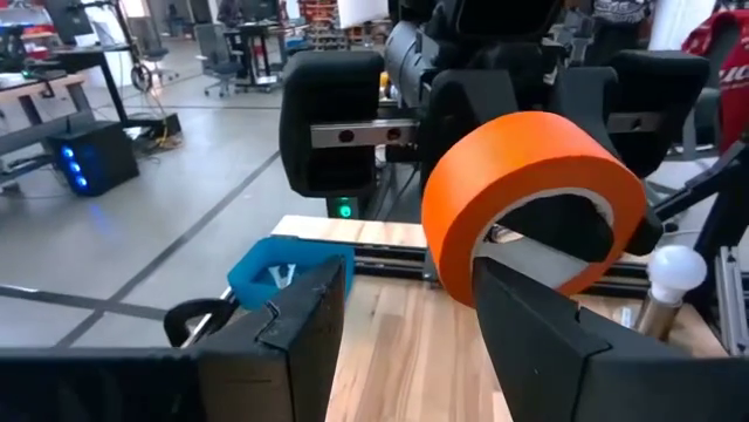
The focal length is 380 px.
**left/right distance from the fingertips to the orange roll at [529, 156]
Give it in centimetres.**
right 2.9 centimetres

